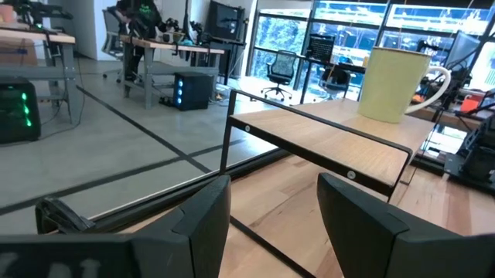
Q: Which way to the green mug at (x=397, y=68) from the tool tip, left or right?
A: right
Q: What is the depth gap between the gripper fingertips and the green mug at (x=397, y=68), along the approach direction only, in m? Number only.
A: 0.343
